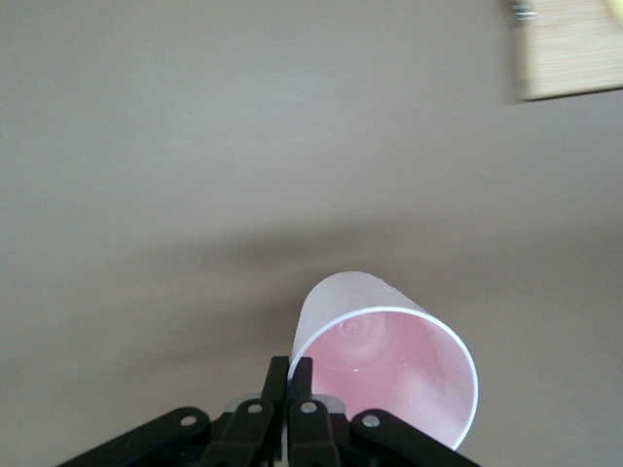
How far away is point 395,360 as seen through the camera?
0.682 feet

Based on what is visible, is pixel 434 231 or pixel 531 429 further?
pixel 531 429

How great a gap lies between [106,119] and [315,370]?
0.252m

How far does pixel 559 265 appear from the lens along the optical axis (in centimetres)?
35.5

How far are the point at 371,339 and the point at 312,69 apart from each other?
0.216 m

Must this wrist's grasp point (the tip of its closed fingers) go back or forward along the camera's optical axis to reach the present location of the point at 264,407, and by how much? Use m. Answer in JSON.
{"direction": "back", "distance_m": 0.046}

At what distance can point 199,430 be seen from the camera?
10.7 centimetres

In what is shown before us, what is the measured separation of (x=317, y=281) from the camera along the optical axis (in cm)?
33.5

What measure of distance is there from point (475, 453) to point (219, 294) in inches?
11.94

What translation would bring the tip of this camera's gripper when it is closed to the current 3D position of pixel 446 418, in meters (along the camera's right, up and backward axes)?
(0.067, -0.016, 0.003)

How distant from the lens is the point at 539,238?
349 millimetres

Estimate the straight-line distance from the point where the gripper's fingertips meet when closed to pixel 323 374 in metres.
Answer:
0.048

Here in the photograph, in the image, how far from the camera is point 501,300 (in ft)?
1.165

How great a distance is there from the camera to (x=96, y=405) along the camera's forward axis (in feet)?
1.095

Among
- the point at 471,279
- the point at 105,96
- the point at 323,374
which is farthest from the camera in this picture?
the point at 471,279

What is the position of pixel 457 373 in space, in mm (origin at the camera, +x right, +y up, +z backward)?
(61, -58, -161)

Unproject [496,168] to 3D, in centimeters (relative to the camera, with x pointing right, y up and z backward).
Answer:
(16.3, 6.2, -33.4)

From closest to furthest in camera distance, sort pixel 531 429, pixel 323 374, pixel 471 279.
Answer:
1. pixel 323 374
2. pixel 471 279
3. pixel 531 429

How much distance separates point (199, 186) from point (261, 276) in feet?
0.305

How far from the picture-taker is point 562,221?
34.8 centimetres

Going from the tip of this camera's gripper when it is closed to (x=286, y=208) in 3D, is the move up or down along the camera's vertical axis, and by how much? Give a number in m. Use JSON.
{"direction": "up", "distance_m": 0.087}

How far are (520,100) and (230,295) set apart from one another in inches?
12.00

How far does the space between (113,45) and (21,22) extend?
65 millimetres

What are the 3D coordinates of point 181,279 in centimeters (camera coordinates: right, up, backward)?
(-11.4, -3.6, -32.4)

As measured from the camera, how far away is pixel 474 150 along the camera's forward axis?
330 millimetres

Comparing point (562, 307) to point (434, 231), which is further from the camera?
point (562, 307)
